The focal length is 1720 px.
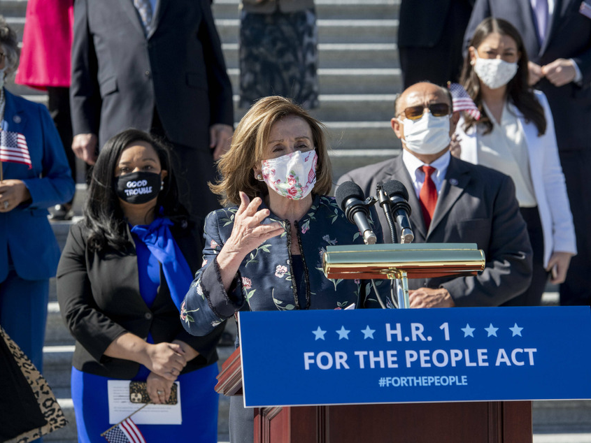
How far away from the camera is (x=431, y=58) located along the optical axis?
11.3 metres

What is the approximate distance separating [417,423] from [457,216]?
3.79 meters

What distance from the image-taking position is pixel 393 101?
1437 centimetres

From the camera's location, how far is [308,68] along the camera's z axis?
11.6 meters

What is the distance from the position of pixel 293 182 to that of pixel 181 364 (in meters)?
2.06

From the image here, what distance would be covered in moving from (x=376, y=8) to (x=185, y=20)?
24.0 ft

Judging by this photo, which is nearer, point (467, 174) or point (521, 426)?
point (521, 426)

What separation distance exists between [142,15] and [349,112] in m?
5.09

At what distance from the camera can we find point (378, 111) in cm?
1463

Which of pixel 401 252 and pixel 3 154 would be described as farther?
pixel 3 154

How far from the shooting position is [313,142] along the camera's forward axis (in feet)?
18.6

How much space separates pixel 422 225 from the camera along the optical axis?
772cm

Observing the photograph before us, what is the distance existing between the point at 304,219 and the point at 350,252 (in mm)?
1408

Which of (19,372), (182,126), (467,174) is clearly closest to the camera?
(19,372)

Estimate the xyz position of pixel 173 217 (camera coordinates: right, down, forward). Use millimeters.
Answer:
(-570, -18, 7997)

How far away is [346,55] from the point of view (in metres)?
15.6

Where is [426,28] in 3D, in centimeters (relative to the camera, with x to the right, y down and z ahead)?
(86, -126, 1123)

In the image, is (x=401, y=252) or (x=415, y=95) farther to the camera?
(x=415, y=95)

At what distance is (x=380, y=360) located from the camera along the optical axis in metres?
3.70

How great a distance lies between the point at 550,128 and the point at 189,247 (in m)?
2.39

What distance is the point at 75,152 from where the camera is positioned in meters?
9.80

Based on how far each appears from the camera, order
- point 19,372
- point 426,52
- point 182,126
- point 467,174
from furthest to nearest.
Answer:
point 426,52, point 182,126, point 467,174, point 19,372

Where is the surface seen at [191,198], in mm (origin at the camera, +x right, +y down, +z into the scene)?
(-591, -129, 9750)
